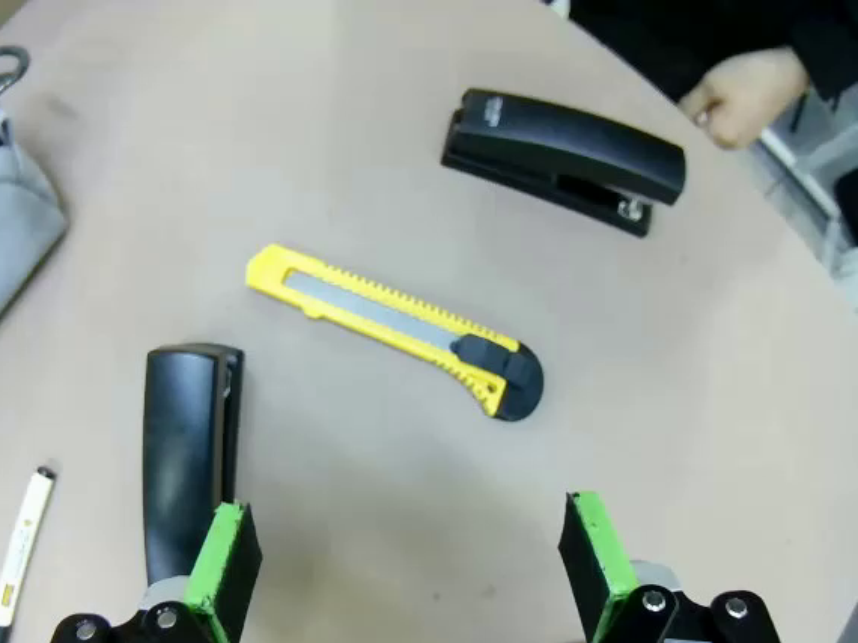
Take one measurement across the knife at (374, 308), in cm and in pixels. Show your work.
Actual size ≈ 14.4 cm
Edges: (263, 248), (540, 398)
Size in the image = √((540 − 263)² + (398 − 248)²) = 315 px
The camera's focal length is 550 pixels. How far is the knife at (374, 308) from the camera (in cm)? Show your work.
Distance from the camera = focal length × actual size ÷ size in the image = 550 × 14.4 ÷ 315 = 25.1 cm
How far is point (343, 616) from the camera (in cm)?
23.5
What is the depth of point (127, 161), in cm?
24.5
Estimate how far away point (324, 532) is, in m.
0.238
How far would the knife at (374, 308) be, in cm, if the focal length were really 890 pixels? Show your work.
Distance from the camera = focal length × actual size ÷ size in the image = 890 × 14.4 ÷ 315 = 40.7 cm
